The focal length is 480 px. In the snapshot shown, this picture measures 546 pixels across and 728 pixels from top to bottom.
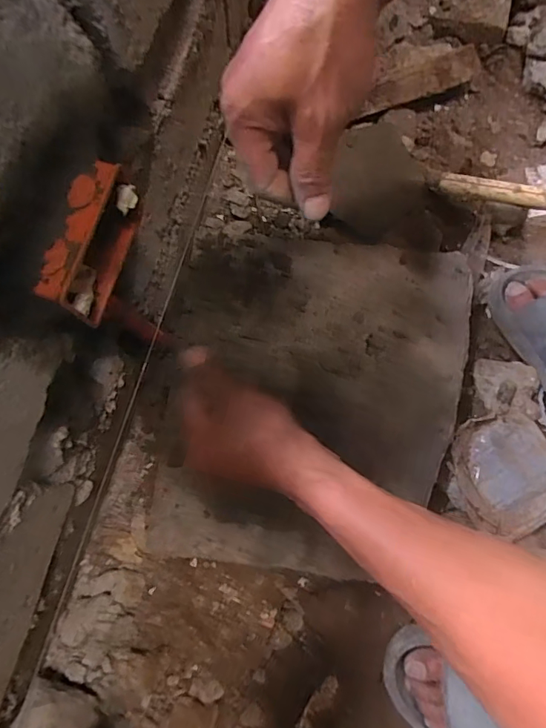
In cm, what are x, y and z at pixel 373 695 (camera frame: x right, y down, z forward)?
(11.1, 36.6, 52.8)

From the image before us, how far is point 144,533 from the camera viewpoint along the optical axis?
0.555 m

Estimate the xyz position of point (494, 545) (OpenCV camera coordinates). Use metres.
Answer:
(0.134, 0.110, 0.289)

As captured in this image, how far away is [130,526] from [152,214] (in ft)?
1.154

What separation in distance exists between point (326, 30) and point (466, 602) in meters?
0.306

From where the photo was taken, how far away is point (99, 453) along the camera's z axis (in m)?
0.492

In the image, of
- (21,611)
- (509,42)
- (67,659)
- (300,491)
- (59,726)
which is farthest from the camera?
(509,42)

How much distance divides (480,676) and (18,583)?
0.346 metres

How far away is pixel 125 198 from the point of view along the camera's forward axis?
1.121 feet

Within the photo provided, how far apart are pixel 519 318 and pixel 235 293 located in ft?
1.125

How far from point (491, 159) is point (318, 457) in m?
0.559

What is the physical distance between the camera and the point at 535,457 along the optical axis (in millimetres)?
556

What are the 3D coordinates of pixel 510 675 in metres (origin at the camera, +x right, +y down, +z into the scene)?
(0.119, 0.156, 0.239)

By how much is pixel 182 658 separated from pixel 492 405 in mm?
462

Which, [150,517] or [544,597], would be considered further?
[150,517]

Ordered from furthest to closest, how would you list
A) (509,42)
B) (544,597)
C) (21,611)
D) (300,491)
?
(509,42)
(21,611)
(300,491)
(544,597)

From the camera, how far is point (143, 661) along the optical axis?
1.679 feet

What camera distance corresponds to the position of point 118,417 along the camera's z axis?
50.5 cm

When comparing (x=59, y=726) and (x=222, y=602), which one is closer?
(x=59, y=726)

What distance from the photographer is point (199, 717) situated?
0.517 metres

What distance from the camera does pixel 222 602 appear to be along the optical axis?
552 millimetres

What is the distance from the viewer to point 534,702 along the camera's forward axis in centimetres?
22.9

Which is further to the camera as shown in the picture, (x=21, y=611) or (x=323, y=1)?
(x=21, y=611)
